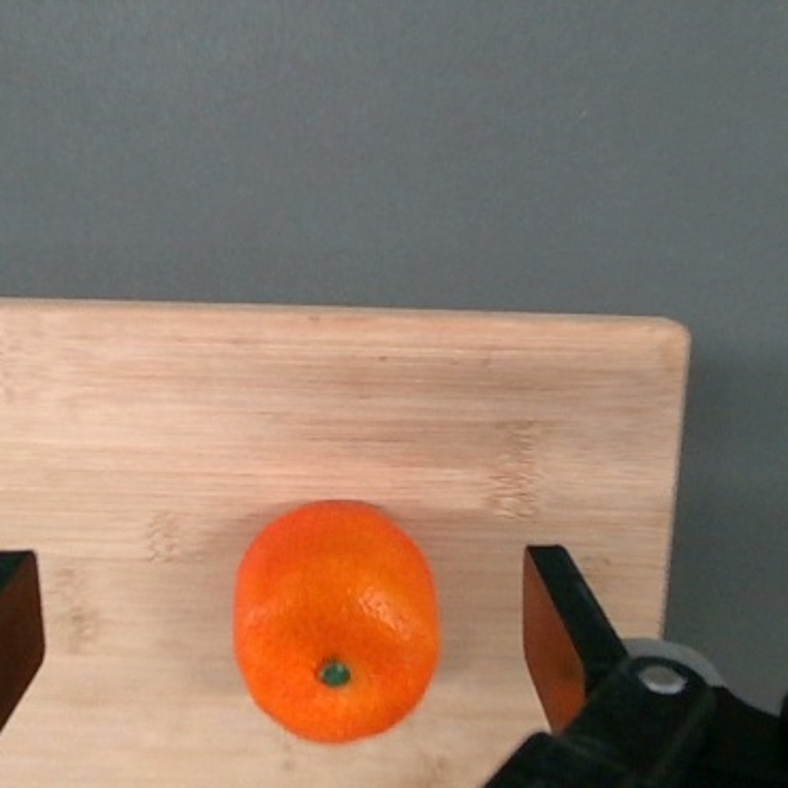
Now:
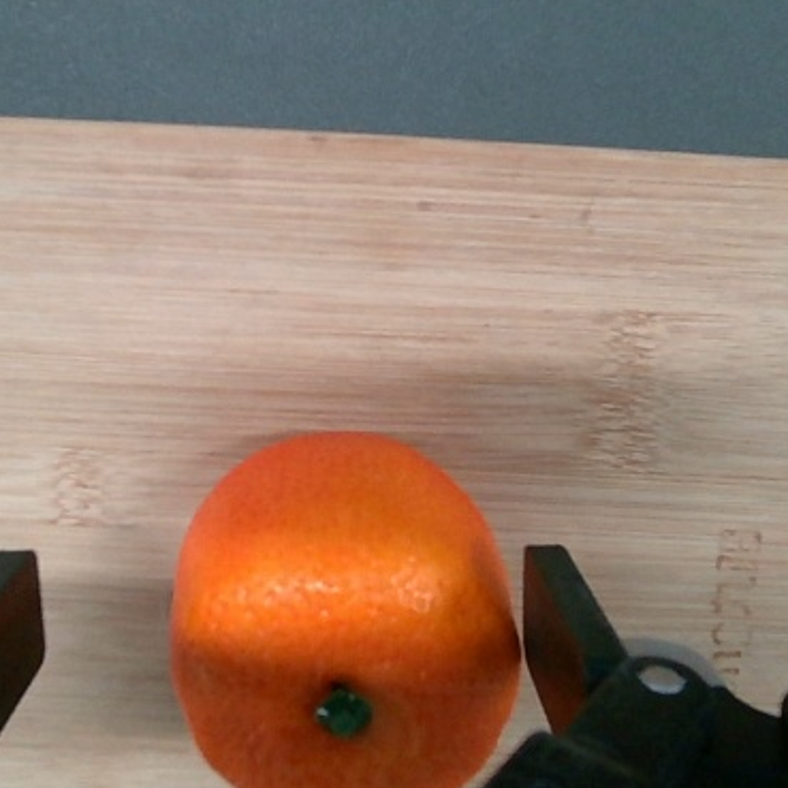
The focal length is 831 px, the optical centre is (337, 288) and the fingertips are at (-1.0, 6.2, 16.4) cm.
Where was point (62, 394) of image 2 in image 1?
[154, 479]
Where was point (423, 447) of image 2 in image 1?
[386, 508]
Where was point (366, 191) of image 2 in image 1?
[345, 350]
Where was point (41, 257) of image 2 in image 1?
[140, 394]
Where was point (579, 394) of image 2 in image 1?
[486, 473]
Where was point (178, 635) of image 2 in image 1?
[236, 631]
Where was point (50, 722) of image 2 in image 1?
[148, 687]
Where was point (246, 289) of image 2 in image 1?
[271, 412]
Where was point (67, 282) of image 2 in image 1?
[156, 410]
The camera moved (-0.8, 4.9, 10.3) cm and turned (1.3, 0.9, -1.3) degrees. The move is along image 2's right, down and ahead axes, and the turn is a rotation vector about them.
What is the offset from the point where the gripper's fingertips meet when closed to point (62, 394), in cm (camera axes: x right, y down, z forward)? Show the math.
Same point in image 1: (154, 479)
Lens distortion: small
Without the rotation = (154, 479) rotated by (-1.3, -0.9, 1.3) degrees = (135, 495)
Parallax in y = 495 − 394 = 101 px
Pixels from centre = 495 − 288 = 207 px
Depth = (focal length × move down − pixels from centre × move ahead) / parallax = (831 × 4.9 − 207 × 10.3) / 101 = (4071.9 − 2132.1) / 101 = 1939.8 / 101 = 19.2 cm
Right of the camera = (x − centre x) × depth / focal length = (62 − 337) × 19.2 / 831 = -6.4 cm
Down from the camera = (y − centre y) × depth / focal length = (394 − 288) × 19.2 / 831 = 2.4 cm
From the fingertips = (right, down, depth) − fingertips = (-6.4, 2.4, 19.2) − (-1.0, 6.2, 16.4) = (-5.4, -3.8, 2.8) cm
Between the fingers? no
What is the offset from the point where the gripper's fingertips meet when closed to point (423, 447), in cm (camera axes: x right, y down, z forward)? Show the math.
Same point in image 1: (386, 508)
Lens distortion: small
Without the rotation = (386, 508) rotated by (-1.3, -0.9, 1.3) degrees = (368, 529)
Parallax in y = 529 − 447 = 82 px
Pixels from centre = 529 − 288 = 241 px
Depth = (focal length × move down − pixels from centre × move ahead) / parallax = (831 × 4.9 − 241 × 10.3) / 82 = (4071.9 − 2482.3) / 82 = 1589.6 / 82 = 19.4 cm
Right of the camera = (x − centre x) × depth / focal length = (423 − 337) × 19.4 / 831 = 2.0 cm
Down from the camera = (y − centre y) × depth / focal length = (447 − 288) × 19.4 / 831 = 3.7 cm
From the fingertips = (right, down, depth) − fingertips = (2.0, 3.7, 19.4) − (-1.0, 6.2, 16.4) = (3.0, -2.5, 3.0) cm
Between the fingers? no
